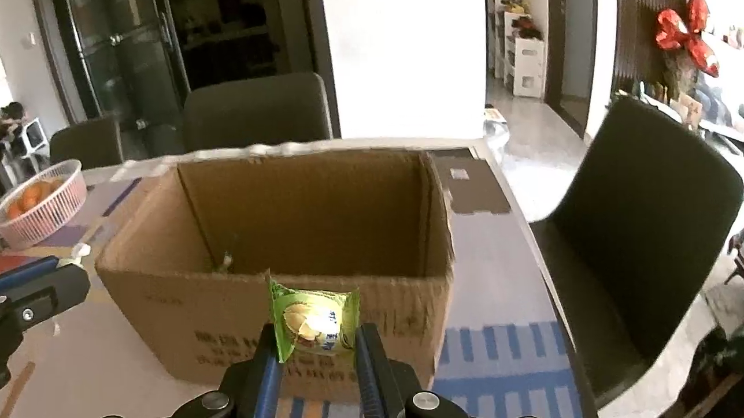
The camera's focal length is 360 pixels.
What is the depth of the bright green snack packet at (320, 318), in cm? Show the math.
Physical size ≈ 2.7 cm
Endpoints: (272, 321), (359, 316)
Apparent size = sqrt((359 - 272)^2 + (321 - 316)^2) = 87 px
Distance = focal length * physical size / apparent size = 360 * 2.7 / 87 = 11.2 cm
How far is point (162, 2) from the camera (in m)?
1.259
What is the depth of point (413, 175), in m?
0.284
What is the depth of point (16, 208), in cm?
54.9
